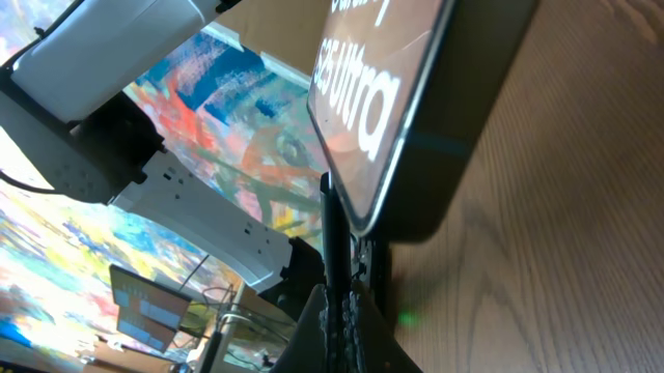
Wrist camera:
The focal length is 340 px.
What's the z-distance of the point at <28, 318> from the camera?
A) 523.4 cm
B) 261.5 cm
B

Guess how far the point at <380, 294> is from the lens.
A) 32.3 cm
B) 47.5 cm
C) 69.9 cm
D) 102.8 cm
B

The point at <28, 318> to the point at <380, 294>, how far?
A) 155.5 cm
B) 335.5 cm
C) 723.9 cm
B

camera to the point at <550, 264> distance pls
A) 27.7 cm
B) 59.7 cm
A

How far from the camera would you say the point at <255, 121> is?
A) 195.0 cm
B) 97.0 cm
B

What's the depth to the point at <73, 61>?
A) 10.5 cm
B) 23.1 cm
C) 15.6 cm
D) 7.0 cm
B

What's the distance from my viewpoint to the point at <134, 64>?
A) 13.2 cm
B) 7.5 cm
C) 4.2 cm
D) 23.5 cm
D

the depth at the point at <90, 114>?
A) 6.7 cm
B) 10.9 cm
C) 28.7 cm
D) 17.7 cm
C

